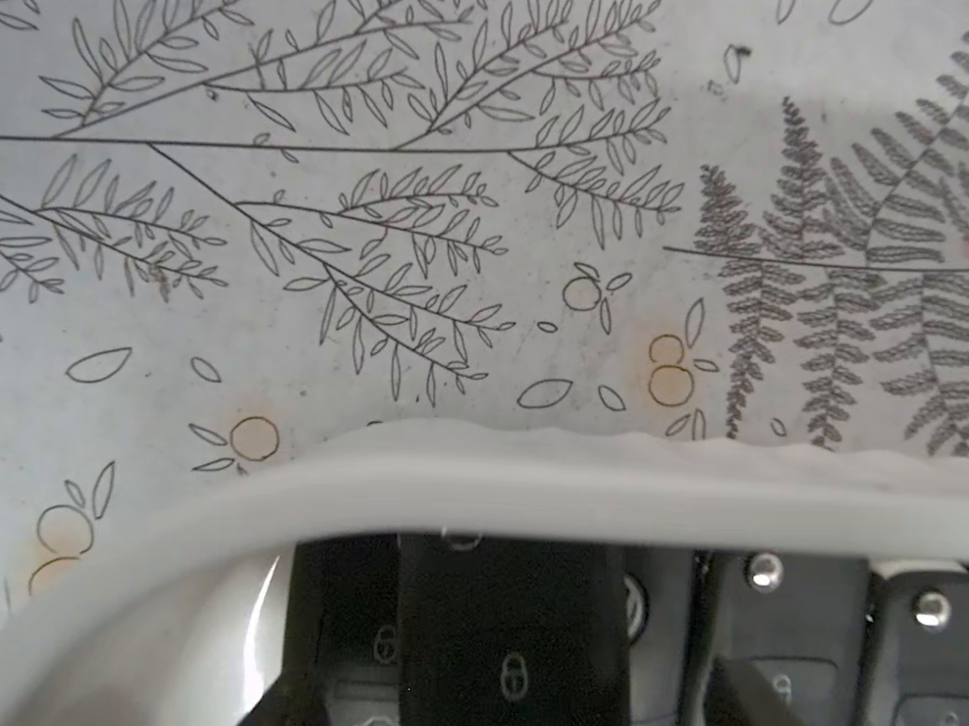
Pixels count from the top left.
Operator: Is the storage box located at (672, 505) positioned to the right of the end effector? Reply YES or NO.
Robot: YES.
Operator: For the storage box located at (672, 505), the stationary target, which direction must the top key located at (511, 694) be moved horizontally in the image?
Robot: Right.
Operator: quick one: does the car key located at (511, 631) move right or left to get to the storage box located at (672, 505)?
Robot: Right.
